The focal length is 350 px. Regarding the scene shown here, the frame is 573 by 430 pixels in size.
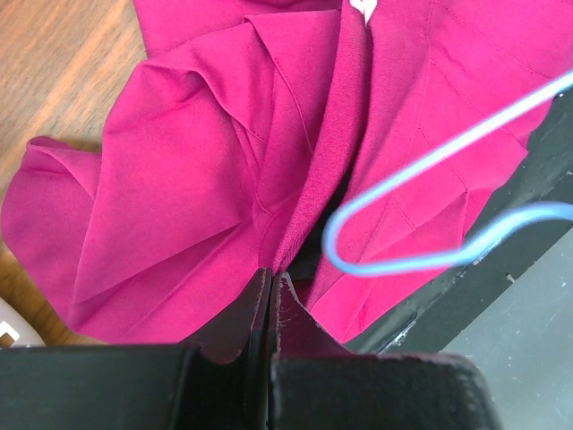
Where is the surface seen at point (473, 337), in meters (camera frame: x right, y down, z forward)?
(0.177, 0.116, 0.338)

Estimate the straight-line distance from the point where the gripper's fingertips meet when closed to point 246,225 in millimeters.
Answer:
101

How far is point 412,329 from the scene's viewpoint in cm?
32.0

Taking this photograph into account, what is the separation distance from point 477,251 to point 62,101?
1.123ft

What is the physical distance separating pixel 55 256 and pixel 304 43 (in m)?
0.214

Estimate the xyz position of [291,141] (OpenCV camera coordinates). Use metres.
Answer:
(-0.001, -0.048, 0.218)

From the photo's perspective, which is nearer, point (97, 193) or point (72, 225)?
point (97, 193)

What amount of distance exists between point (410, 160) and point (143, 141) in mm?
154

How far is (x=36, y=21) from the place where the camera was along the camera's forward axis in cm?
20.6

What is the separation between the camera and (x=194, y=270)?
24.7 cm

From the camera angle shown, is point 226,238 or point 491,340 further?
point 491,340

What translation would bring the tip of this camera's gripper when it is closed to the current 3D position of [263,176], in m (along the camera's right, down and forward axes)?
(-0.010, -0.051, 0.077)

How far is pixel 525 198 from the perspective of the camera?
30.7 cm

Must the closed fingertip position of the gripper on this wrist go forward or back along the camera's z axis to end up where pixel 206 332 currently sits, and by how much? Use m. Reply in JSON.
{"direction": "back", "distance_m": 0.068}

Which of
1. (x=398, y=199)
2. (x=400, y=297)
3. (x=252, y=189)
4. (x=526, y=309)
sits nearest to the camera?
(x=398, y=199)

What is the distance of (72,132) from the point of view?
0.739 ft

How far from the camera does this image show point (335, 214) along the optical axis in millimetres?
178

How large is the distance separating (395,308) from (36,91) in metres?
0.314

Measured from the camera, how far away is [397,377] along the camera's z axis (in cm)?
3.2

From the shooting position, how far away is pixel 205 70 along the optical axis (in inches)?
7.61

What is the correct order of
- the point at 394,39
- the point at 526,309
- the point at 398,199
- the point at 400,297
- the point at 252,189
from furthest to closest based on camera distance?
the point at 526,309, the point at 400,297, the point at 252,189, the point at 398,199, the point at 394,39

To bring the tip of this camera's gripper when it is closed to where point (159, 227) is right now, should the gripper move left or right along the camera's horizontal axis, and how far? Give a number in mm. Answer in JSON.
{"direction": "left", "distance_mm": 76}

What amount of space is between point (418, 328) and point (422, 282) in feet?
0.186

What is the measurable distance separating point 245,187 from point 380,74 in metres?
0.110

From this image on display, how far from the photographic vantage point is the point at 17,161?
0.224 meters

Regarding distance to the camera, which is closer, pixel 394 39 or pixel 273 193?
pixel 394 39

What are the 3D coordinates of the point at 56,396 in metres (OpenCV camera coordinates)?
(-0.021, 0.016, 0.030)
